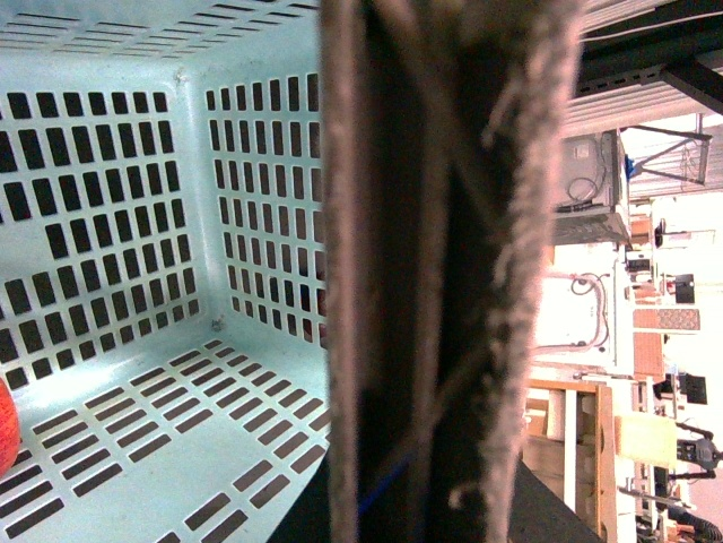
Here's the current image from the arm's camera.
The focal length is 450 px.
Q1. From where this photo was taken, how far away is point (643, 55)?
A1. Approx. 66.5 cm

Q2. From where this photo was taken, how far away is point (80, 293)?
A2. Approx. 29.2 cm

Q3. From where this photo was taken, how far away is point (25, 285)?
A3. Approx. 26.8 cm

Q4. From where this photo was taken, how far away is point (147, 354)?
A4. Approx. 33.5 cm

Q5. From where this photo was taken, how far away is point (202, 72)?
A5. Approx. 29.0 cm

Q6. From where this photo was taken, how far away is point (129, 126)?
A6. Approx. 28.7 cm

